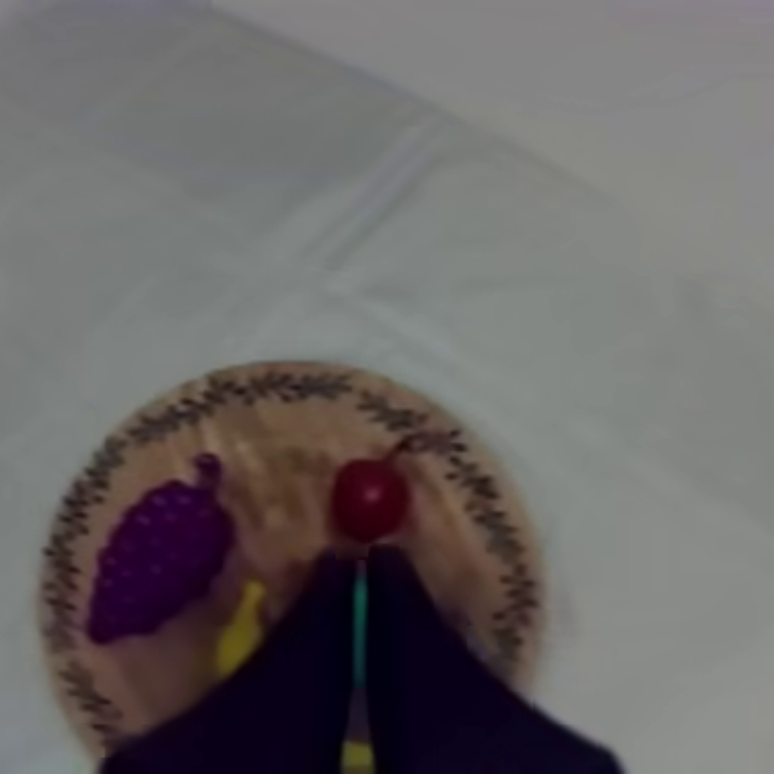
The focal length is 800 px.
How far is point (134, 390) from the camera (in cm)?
53.2
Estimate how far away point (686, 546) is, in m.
0.463
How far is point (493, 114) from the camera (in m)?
0.605
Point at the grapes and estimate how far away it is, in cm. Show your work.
Position in the image: (161, 563)
Opposite edges: (127, 511), (191, 602)
Size in the image = √((191 − 127)² + (602 − 511)²) = 111 px
Actual size ≈ 6.3 cm
Depth = focal length × actual size ÷ size in the image = 800 × 6.3 ÷ 111 = 45.4 cm
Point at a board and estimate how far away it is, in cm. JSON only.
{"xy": [295, 420], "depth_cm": 50.8}
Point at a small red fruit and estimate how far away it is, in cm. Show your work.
Position in the image: (369, 497)
Opposite edges: (332, 501), (410, 501)
Size in the image = 410 − 332 = 78 px
Actual size ≈ 4.5 cm
Depth = focal length × actual size ÷ size in the image = 800 × 4.5 ÷ 78 = 46.2 cm
